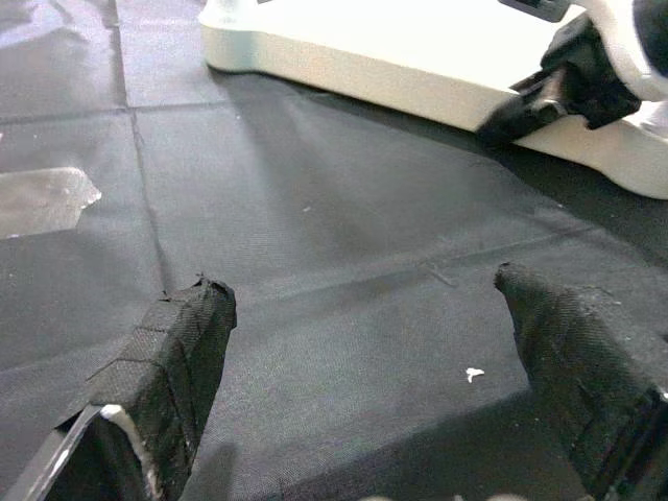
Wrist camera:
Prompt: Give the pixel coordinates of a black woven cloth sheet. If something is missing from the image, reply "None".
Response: 344,282

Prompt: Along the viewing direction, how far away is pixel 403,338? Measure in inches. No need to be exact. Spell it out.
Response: six inches

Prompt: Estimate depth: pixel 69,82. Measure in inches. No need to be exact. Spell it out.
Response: twelve inches

